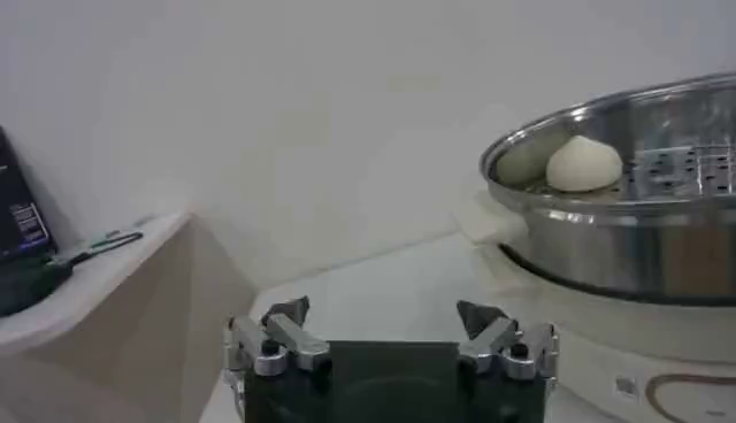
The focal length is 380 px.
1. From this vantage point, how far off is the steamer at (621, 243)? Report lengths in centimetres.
The depth of the steamer at (621, 243) is 23.5 centimetres.
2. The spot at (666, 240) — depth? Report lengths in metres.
The camera sees the spot at (666, 240) at a depth of 0.220 metres.
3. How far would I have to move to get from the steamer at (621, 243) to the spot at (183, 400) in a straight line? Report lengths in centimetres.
The estimated distance from the spot at (183, 400) to the steamer at (621, 243) is 102.6 centimetres.
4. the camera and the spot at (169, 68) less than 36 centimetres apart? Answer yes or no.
no
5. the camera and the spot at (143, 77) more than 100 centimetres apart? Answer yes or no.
no
